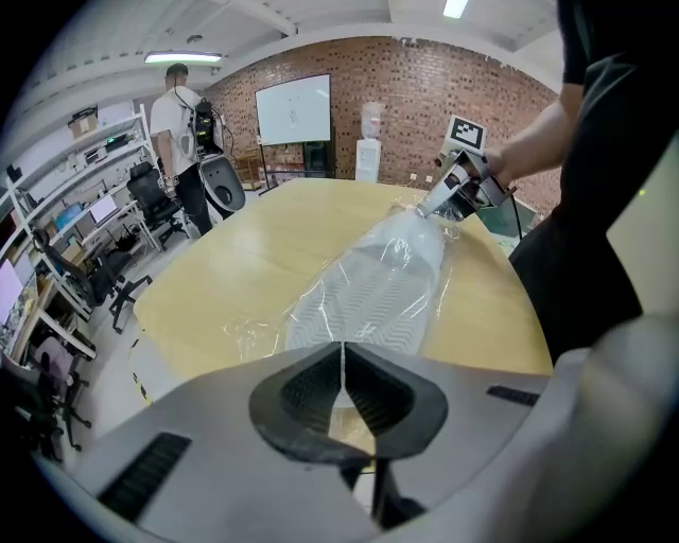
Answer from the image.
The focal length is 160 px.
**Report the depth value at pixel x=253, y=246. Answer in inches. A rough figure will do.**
10

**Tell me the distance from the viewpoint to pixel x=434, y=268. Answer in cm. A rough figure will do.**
20

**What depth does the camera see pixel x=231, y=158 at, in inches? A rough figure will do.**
105

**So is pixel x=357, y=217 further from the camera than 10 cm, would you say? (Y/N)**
Y

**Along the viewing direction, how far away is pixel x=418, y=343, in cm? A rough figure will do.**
13

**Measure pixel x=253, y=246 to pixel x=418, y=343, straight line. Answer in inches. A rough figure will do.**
10

